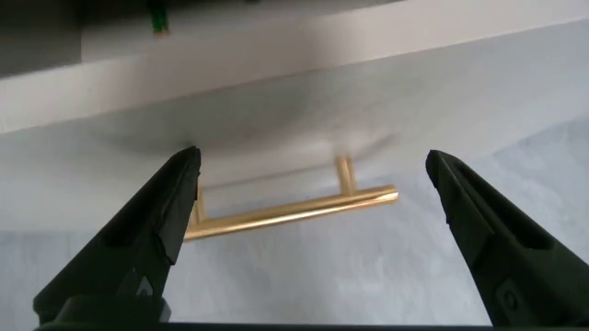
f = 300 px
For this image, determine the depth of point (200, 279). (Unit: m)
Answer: About 0.635 meters
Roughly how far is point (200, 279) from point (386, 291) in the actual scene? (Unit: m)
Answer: About 0.385 meters
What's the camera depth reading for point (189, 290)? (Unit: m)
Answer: About 0.632 meters
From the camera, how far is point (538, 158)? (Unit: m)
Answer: About 0.634 meters
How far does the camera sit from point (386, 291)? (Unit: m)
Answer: About 0.597 meters
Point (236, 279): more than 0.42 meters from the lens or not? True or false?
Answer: True
